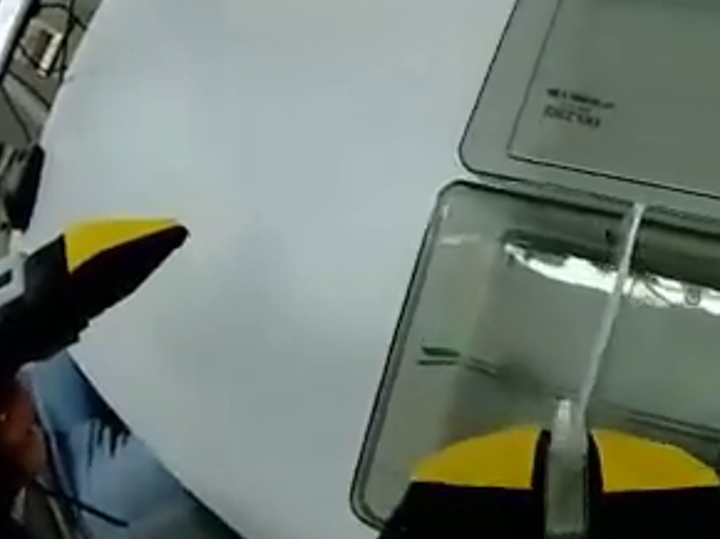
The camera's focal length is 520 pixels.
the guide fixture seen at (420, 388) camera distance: 0.178 m.
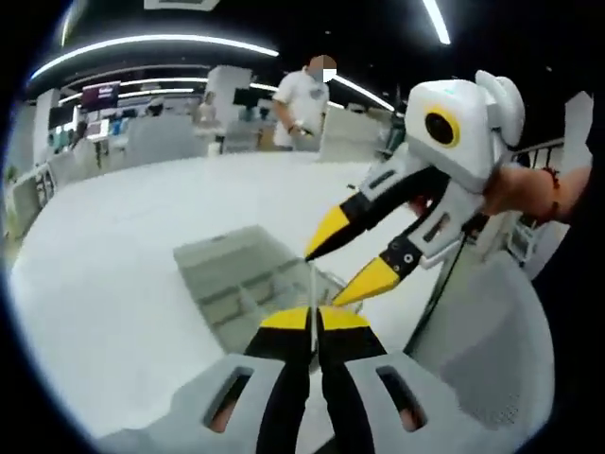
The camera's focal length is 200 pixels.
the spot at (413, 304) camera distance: 0.290 m.
